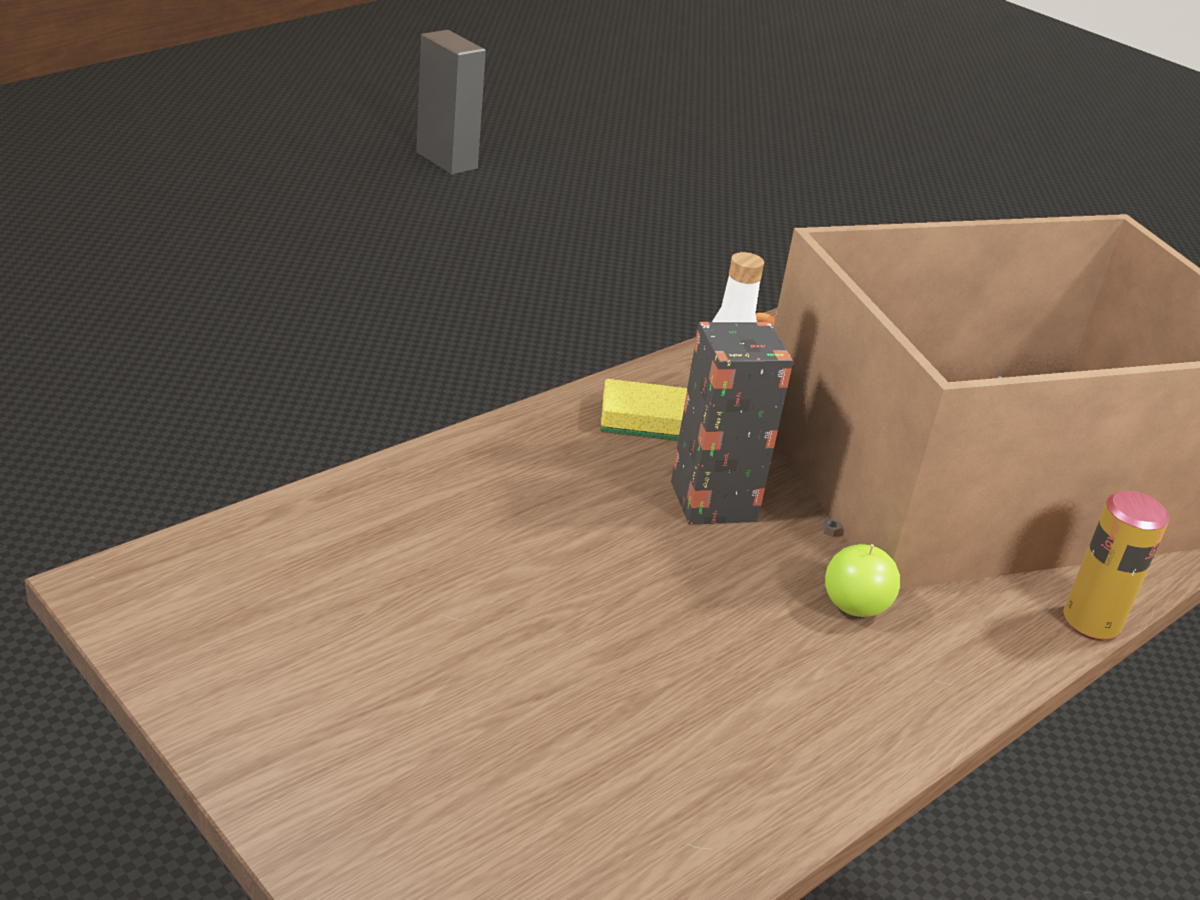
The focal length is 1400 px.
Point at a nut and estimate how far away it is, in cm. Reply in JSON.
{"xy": [831, 527], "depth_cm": 134.3}
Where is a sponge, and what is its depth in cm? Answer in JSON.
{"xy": [642, 409], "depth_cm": 144.0}
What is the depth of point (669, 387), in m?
1.482
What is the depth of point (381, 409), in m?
3.014
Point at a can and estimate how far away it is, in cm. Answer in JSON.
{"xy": [1115, 564], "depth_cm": 121.3}
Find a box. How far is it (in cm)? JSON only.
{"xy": [730, 421], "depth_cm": 127.3}
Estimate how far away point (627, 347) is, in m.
3.352
